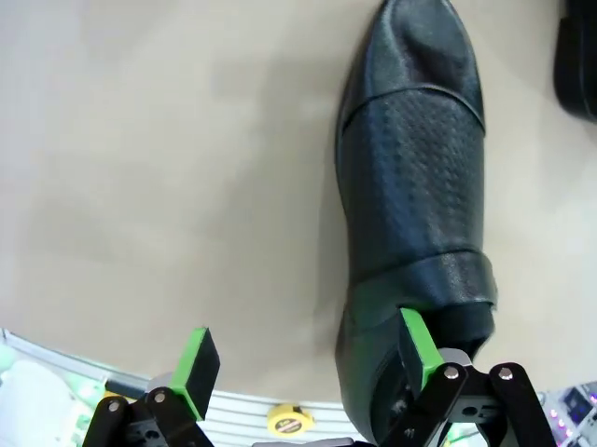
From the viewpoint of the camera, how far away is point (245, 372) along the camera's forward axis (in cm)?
24.0

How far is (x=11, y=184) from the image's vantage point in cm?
16.8

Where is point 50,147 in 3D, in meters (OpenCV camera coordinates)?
(-0.153, -0.050, 0.165)

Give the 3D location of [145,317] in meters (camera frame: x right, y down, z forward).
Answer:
(-0.108, 0.061, 0.213)

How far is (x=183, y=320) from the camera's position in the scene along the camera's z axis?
217mm

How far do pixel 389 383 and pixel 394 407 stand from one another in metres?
0.014

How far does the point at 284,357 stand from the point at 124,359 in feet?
0.409

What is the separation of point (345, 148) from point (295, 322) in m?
0.125

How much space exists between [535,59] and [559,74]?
0.080 feet

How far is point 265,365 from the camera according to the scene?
239 millimetres

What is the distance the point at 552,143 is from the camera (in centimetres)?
20.1

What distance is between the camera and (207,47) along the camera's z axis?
159mm

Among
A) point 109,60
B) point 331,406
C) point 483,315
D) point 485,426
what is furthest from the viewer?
point 331,406

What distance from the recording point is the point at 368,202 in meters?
0.154

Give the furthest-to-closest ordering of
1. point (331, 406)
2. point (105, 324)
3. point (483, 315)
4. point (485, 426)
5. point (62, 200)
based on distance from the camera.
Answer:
point (331, 406), point (105, 324), point (62, 200), point (483, 315), point (485, 426)

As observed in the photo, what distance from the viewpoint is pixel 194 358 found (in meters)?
0.115

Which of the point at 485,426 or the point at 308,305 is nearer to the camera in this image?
the point at 485,426

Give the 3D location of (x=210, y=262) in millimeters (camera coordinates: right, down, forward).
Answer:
(-56, 20, 204)

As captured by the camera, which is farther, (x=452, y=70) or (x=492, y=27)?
(x=492, y=27)

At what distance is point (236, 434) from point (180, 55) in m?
0.520

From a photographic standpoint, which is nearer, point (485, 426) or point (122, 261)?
point (485, 426)

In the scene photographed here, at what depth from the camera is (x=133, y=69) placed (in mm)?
157

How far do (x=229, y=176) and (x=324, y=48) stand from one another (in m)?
0.089
